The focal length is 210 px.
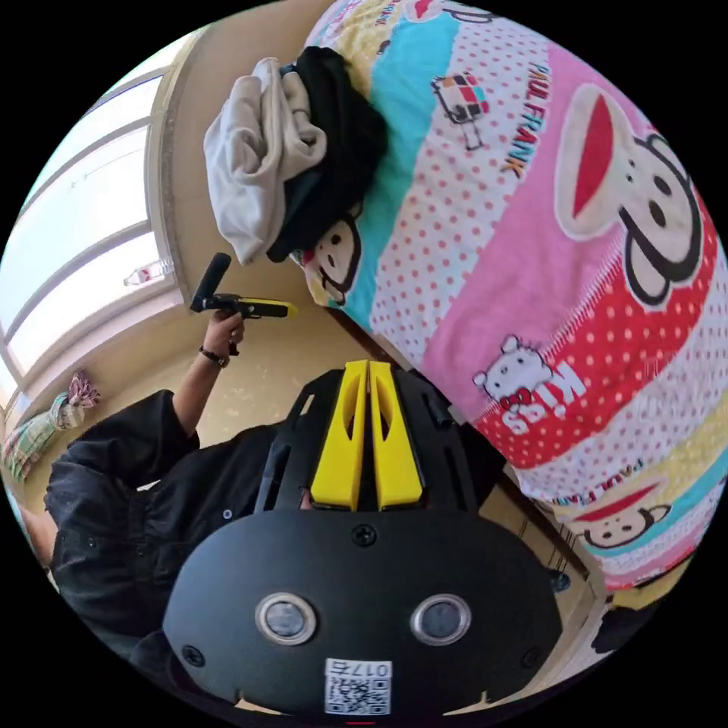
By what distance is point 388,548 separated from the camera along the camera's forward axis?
0.135 ft

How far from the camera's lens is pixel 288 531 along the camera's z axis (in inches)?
1.74

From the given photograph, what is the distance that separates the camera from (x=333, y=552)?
0.040 metres

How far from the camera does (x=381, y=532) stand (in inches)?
1.76

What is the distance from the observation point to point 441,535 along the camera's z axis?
43 millimetres

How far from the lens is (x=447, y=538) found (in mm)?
42

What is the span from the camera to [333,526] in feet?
0.151

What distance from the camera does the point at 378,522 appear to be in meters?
0.047

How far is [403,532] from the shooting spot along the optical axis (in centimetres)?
4.4
